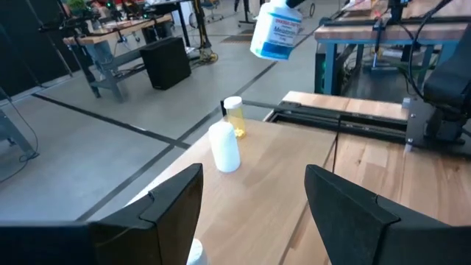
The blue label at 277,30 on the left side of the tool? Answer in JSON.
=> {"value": false}
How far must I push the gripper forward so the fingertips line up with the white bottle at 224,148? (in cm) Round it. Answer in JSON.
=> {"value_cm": 18}
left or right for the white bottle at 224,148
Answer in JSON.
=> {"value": "left"}
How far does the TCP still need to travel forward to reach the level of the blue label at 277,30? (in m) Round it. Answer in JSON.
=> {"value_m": 0.19}
